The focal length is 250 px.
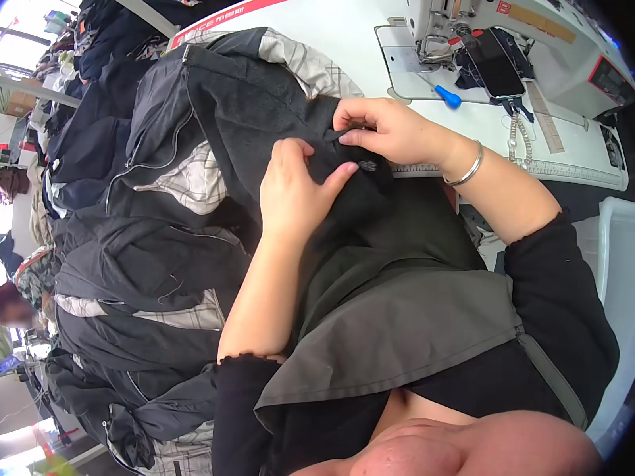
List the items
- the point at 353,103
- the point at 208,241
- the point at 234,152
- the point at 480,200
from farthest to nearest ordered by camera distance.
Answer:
the point at 208,241 → the point at 234,152 → the point at 480,200 → the point at 353,103

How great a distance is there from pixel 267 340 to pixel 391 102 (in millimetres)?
314

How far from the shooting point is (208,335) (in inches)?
15.29

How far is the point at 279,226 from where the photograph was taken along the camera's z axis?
0.895 ft

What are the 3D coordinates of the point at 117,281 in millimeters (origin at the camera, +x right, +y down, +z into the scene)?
(-351, 76, 321)

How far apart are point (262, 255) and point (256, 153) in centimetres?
13.9

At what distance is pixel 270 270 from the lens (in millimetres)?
284

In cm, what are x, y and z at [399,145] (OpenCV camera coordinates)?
(8.2, -9.2, 22.0)

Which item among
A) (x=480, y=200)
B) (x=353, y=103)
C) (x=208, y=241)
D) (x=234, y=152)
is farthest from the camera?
(x=208, y=241)

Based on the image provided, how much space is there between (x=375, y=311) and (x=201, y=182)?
0.32 metres

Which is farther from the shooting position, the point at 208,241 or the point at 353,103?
the point at 208,241

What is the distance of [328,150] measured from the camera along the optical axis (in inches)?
10.77

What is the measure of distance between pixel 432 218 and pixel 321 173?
0.716ft

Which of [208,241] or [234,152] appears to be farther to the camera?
[208,241]

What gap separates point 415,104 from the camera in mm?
314

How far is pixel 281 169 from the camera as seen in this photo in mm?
266

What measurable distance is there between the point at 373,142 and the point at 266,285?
0.668 ft

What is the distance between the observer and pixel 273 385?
0.20 metres

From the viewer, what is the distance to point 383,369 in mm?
199

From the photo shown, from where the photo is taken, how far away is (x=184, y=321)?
38.6 centimetres

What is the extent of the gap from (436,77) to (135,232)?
1.955 ft

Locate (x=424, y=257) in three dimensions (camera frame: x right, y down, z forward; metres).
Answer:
(0.177, 0.032, 0.377)
